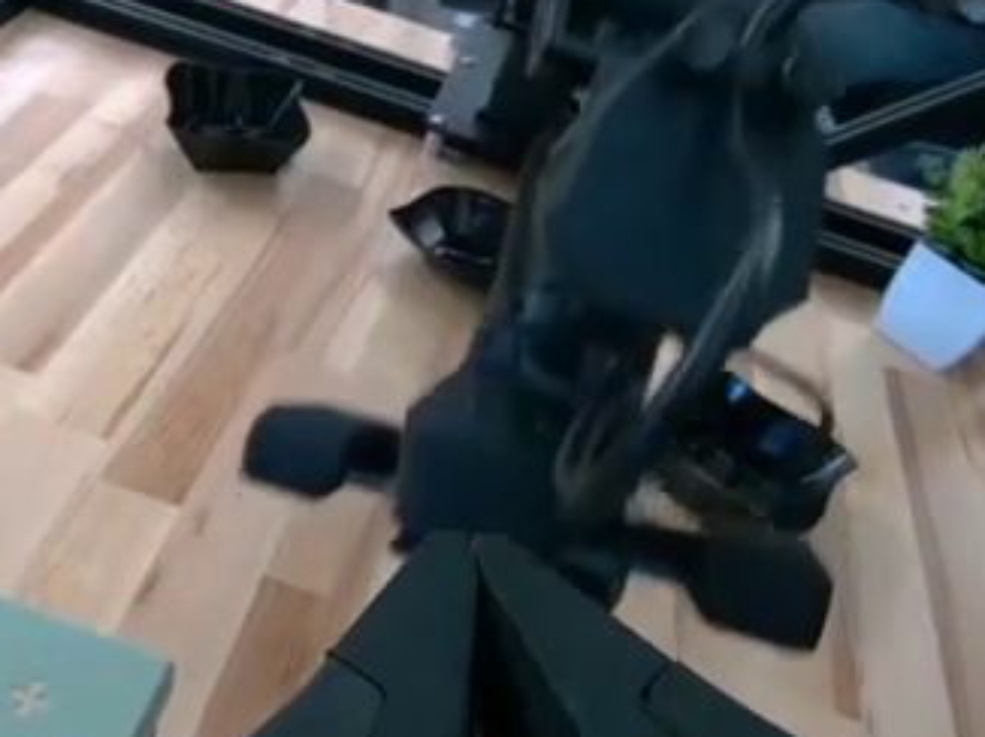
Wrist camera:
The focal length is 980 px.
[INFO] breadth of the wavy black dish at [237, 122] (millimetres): 84
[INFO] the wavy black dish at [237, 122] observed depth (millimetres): 604
